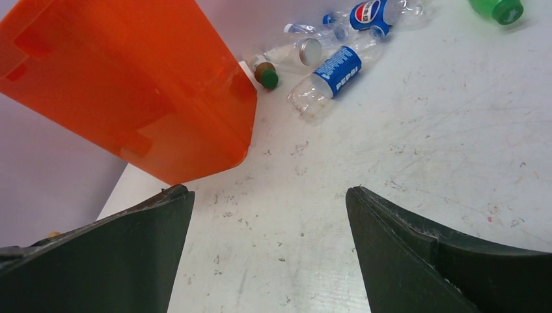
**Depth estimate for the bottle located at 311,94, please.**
49.5 cm

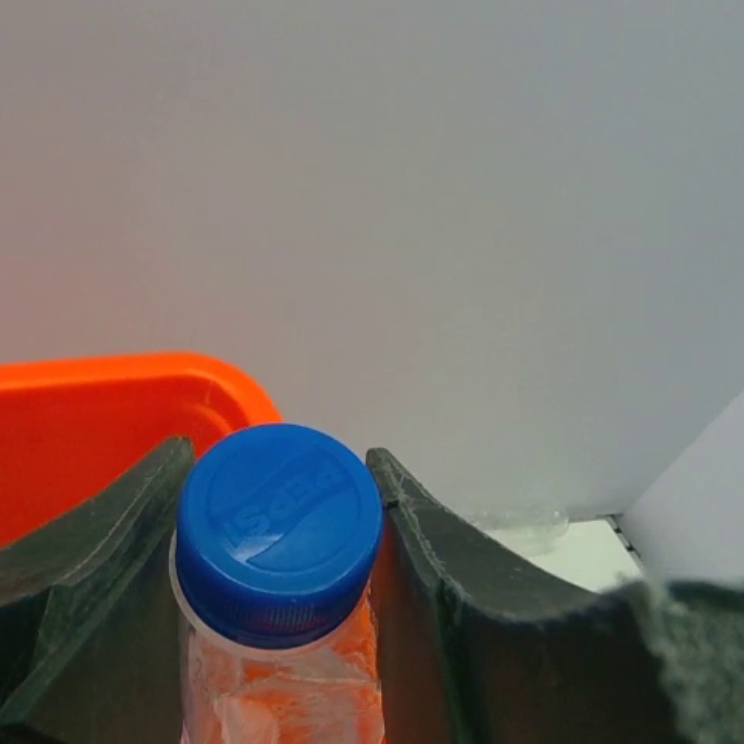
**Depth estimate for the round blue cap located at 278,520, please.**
9.7 cm

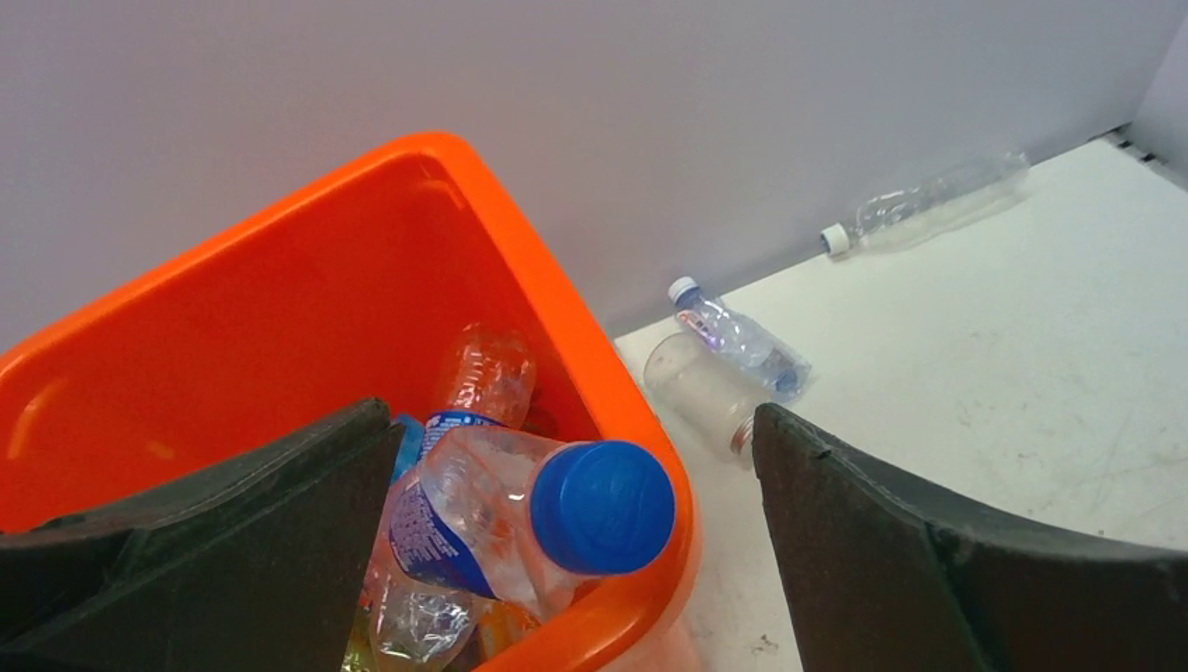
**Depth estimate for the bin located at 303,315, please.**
37.1 cm

